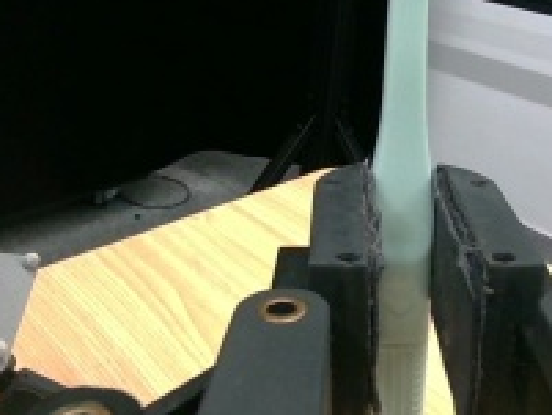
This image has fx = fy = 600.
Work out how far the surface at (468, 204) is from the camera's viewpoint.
Close to 0.09 m.

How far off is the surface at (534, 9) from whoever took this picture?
The surface at (534, 9) sits about 1.11 m away.

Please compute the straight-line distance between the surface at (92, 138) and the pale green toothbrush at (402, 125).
Around 1.47 m, point to point.

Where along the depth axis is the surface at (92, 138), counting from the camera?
Its depth is about 1.48 m.

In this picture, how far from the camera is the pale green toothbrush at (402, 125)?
0.10 m from the camera.

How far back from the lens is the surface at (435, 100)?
Around 1.66 m.

